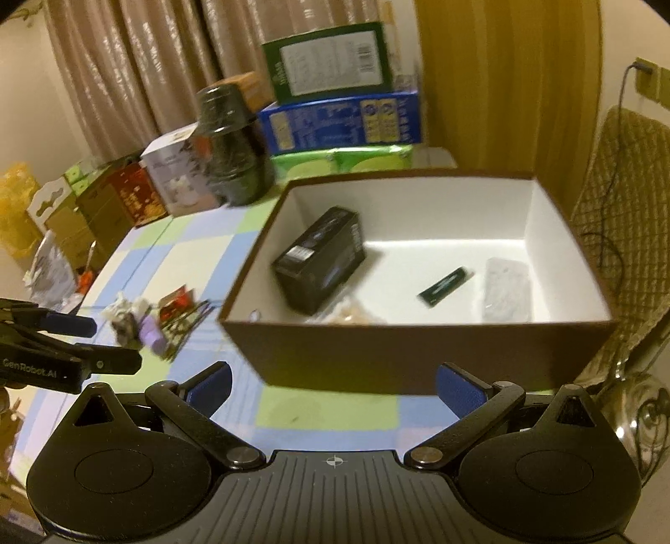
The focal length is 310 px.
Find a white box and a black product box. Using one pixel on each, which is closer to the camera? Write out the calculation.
White box: at (171, 161), depth ≈ 54.4 cm
Black product box: at (322, 259), depth ≈ 35.1 cm
Compare the depths: 35.1 < 54.4
Closer: black product box
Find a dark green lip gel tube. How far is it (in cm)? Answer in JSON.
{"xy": [457, 278], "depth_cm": 36.6}
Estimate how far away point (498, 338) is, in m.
0.204
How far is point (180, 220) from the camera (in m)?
0.640
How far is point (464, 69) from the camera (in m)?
0.508
